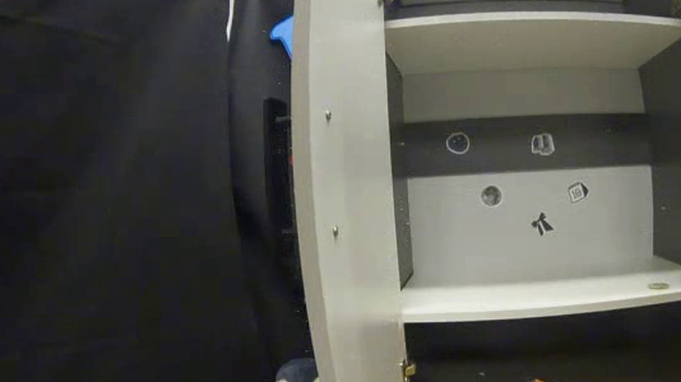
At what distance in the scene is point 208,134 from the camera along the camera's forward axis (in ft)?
3.338

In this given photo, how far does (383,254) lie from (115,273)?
26.01 inches

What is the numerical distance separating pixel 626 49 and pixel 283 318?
1.077 metres

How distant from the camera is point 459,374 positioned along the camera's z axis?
0.629 metres

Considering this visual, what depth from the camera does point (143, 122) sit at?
2.850 ft

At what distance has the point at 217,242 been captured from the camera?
100.7cm

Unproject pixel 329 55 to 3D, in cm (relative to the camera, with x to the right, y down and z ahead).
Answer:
(-1.2, -12.3, 31.2)

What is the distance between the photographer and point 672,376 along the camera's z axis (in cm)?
44.2

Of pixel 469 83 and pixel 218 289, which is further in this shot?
pixel 218 289

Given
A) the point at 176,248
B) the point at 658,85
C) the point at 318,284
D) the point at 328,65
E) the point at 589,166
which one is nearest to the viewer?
the point at 318,284

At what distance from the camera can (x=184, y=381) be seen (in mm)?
853

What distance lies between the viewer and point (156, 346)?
0.823 metres

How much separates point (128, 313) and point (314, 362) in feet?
1.510

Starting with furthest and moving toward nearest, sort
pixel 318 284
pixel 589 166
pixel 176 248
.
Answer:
pixel 176 248, pixel 589 166, pixel 318 284

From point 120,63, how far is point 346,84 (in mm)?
734

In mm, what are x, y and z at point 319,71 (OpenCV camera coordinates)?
(-18, -100, 291)

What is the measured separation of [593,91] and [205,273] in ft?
3.248

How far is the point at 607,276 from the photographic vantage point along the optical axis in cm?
54.5

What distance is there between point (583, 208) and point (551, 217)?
0.067 m

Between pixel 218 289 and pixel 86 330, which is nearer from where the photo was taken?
pixel 86 330

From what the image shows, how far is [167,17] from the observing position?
902 mm

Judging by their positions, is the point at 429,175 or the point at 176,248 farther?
the point at 176,248

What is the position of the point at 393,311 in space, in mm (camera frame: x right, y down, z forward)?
(58, 159, 452)
